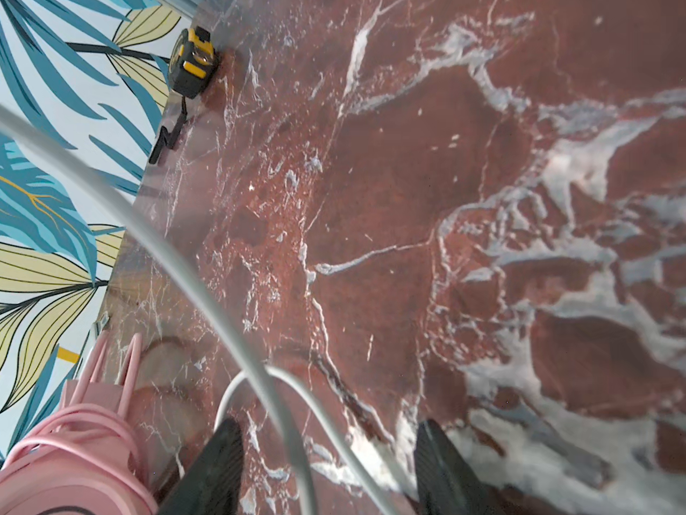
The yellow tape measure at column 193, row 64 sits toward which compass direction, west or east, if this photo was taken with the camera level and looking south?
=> east
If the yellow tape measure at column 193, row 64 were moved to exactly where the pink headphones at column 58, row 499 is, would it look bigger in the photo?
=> yes
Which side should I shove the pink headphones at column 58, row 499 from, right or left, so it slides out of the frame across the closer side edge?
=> right
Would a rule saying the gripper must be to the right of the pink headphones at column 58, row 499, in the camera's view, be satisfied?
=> yes
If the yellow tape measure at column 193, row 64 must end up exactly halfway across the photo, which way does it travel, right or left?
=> right
